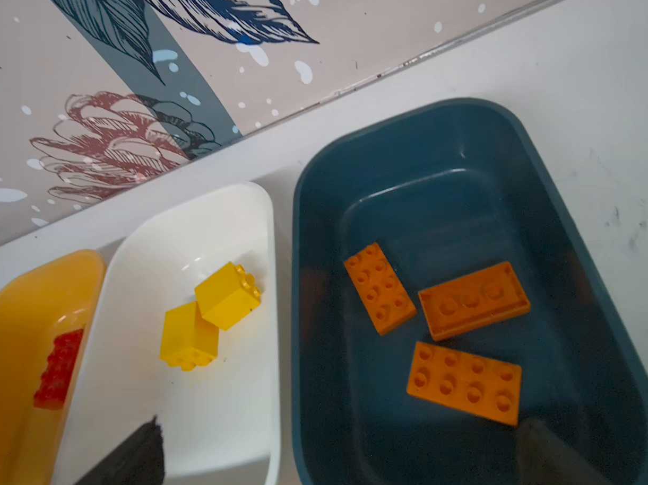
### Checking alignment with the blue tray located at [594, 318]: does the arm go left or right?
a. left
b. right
b. right

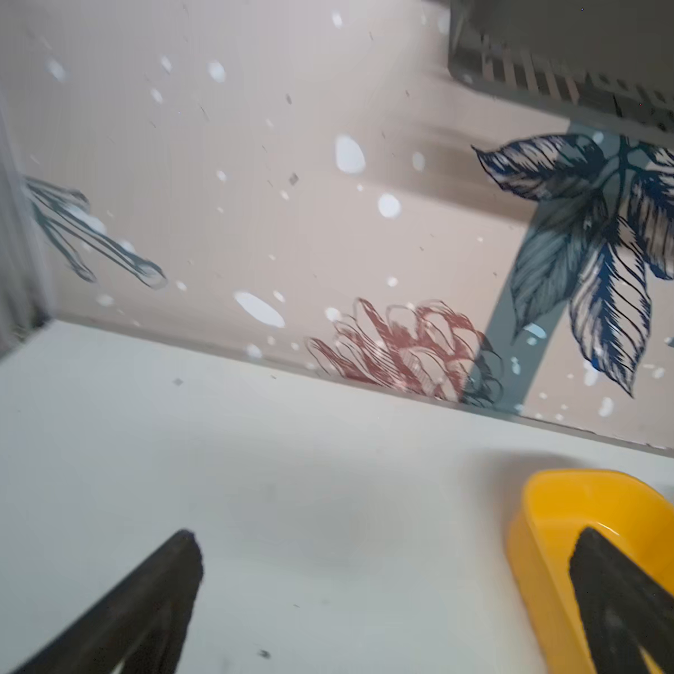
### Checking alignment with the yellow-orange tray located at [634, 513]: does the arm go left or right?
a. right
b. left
a. right

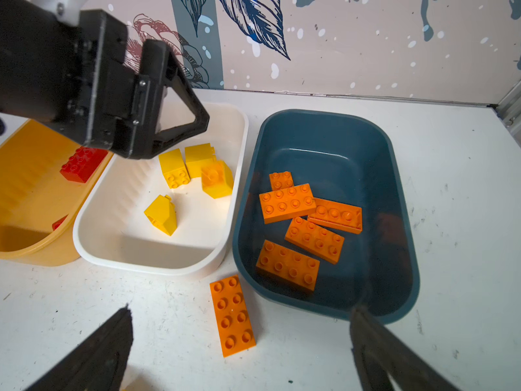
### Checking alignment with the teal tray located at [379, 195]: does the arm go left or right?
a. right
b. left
a. right

